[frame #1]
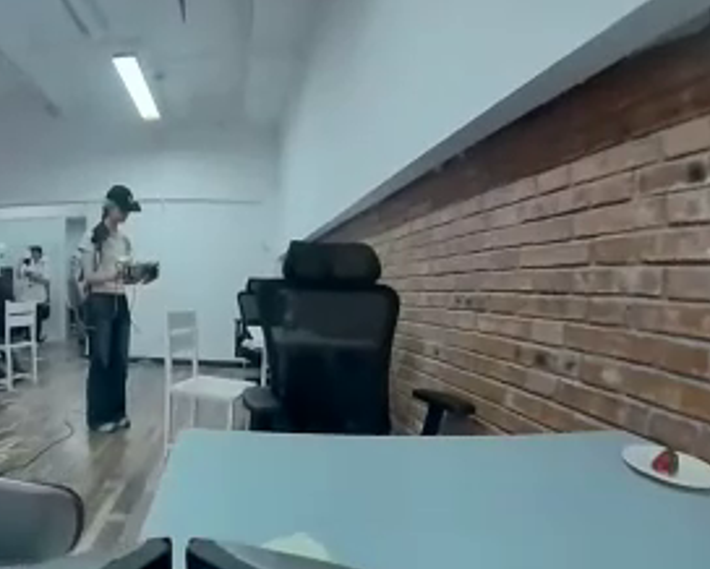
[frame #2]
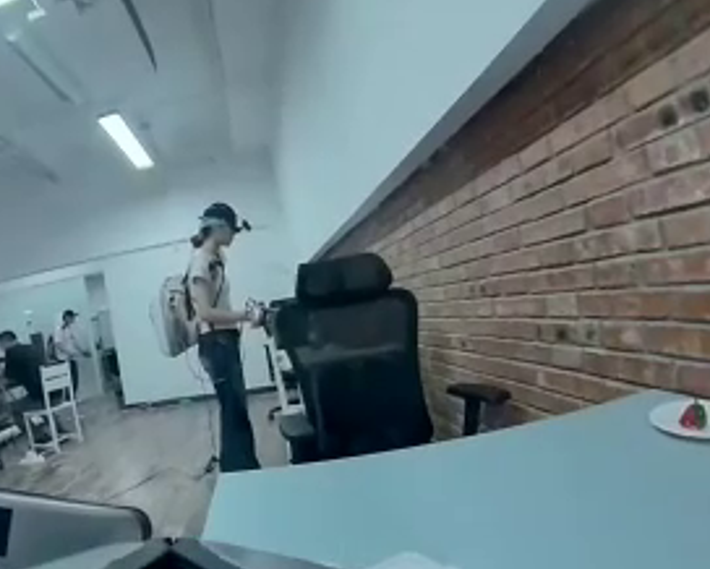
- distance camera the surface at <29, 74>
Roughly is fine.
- About 2.4 m
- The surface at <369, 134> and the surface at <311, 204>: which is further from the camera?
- The surface at <311, 204>
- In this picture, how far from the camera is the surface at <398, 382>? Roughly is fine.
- About 1.5 m
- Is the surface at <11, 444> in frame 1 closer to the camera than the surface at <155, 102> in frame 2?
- Yes
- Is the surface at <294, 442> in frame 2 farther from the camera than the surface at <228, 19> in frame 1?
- No
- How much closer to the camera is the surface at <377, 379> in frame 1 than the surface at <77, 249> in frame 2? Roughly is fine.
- 2.7 m
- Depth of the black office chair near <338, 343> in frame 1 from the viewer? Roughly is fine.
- About 1.4 m
